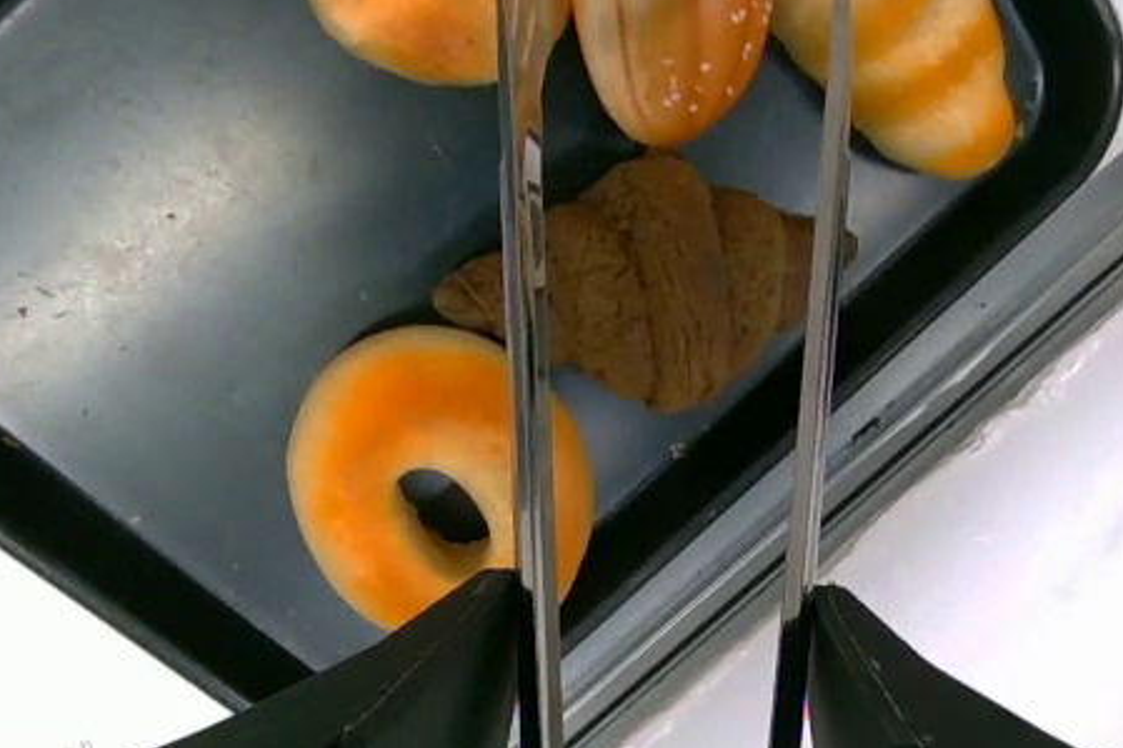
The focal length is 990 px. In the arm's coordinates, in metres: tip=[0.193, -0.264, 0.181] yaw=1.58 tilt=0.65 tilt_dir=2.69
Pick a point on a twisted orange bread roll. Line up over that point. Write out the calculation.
Twisted orange bread roll: at (934, 106)
Where the gripper would land: (524, 411)
Gap right in the picture ~ 0.123 m
Gap up in the picture ~ 0.082 m
Picture right, in the arm's axes = (cos(yaw), sin(yaw)) = (cos(1.58), sin(1.58)) = (-0.009, 1.000)
Picture up, in the arm's axes = (-sin(yaw), cos(yaw)) = (-1.000, -0.009)
Move = gap right * picture right + gap up * picture up = 0.123 * (-0.009, 1.000) + 0.082 * (-1.000, -0.009) = (-0.083, 0.122) m
Target = tip + move = (0.193, -0.264) + (-0.083, 0.122) = (0.110, -0.142) m
Distance to move = sqrt((-0.083)**2 + 0.122**2) = 0.148 m
Lined up already (within 0.02 m)? 0.148 >= 0.02, so no
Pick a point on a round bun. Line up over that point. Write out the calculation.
Round bun: at (411, 399)
Where the gripper would land: (524, 411)
Gap right in the picture ~ -0.030 m
Gap up in the picture ~ 0.005 m
Picture right, in the arm's axes = (cos(yaw), sin(yaw)) = (cos(1.58), sin(1.58)) = (-0.009, 1.000)
Picture up, in the arm's axes = (-sin(yaw), cos(yaw)) = (-1.000, -0.009)
Move = gap right * picture right + gap up * picture up = -0.030 * (-0.009, 1.000) + 0.005 * (-1.000, -0.009) = (-0.005, -0.030) m
Target = tip + move = (0.193, -0.264) + (-0.005, -0.030) = (0.188, -0.294) m
Distance to move = sqrt((-0.005)**2 + (-0.030)**2) = 0.030 m
Lined up already (within 0.02 m)? 0.030 >= 0.02, so no
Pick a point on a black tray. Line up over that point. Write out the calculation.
Black tray: at (166, 198)
Where the gripper would land: (524, 411)
Gap right in the picture ~ -0.087 m
Gap up in the picture ~ 0.057 m
Picture right, in the arm's axes = (cos(yaw), sin(yaw)) = (cos(1.58), sin(1.58)) = (-0.009, 1.000)
Picture up, in the arm's axes = (-sin(yaw), cos(yaw)) = (-1.000, -0.009)
Move = gap right * picture right + gap up * picture up = -0.087 * (-0.009, 1.000) + 0.057 * (-1.000, -0.009) = (-0.056, -0.088) m
Target = tip + move = (0.193, -0.264) + (-0.056, -0.088) = (0.137, -0.352) m
Distance to move = sqrt((-0.056)**2 + (-0.088)**2) = 0.104 m
Lined up already (within 0.02 m)? 0.104 >= 0.02, so no
